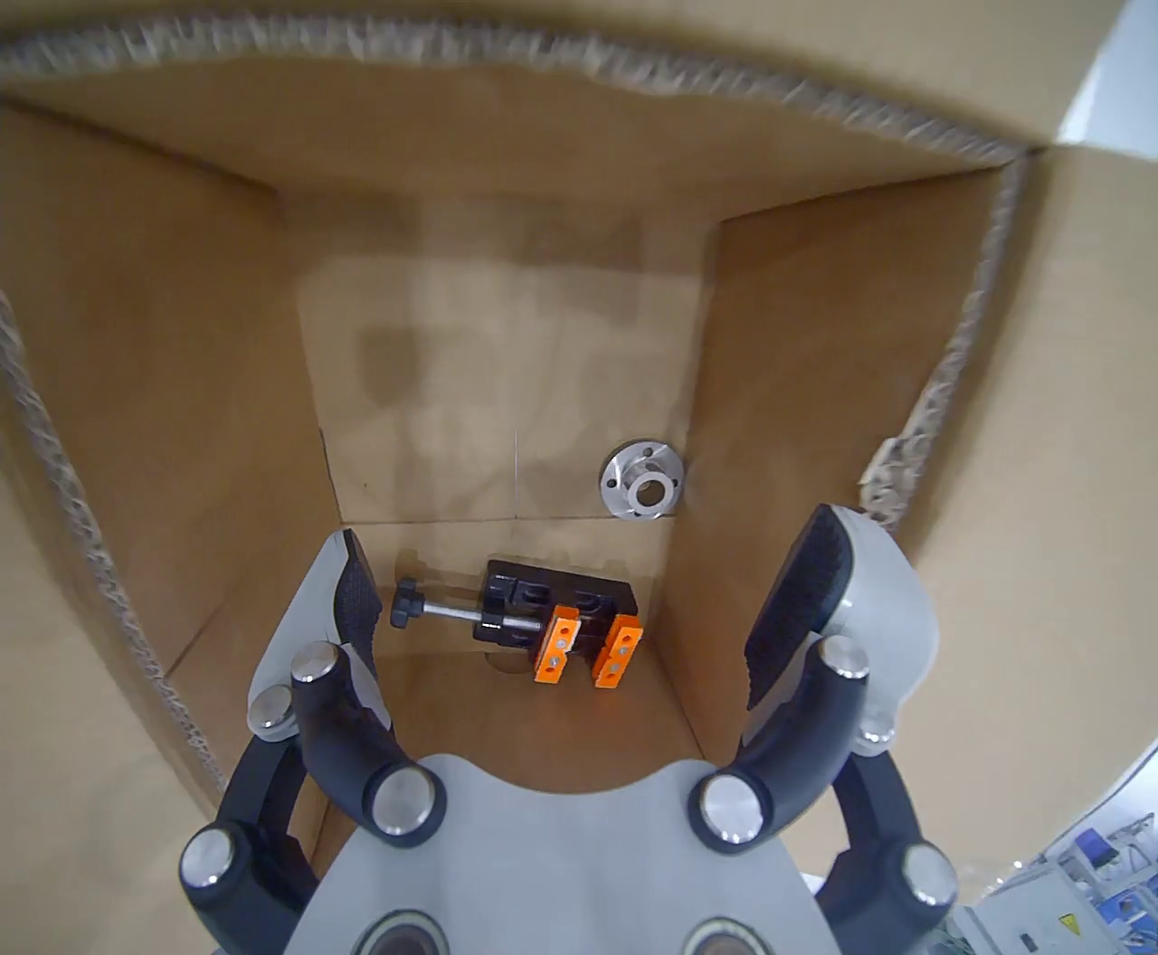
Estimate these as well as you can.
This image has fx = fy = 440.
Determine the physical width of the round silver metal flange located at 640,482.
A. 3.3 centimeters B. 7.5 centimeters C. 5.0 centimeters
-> C.
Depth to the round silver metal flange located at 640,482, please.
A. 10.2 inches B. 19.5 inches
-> A.
